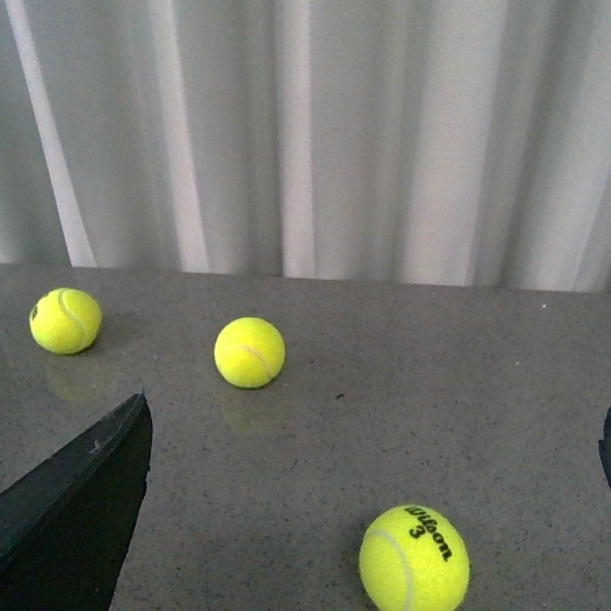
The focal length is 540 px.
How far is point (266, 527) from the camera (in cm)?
39.7
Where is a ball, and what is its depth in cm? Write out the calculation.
Location: (414, 566)
Endpoints: (360, 558), (467, 558)
Span in pixels = 467 - 360 = 107 px
Actual span: about 6.6 cm
Distance from the camera = focal length * actual span / span in pixels = 540 * 6.6 / 107 = 33.3 cm
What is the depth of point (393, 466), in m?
0.450
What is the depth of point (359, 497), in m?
0.422
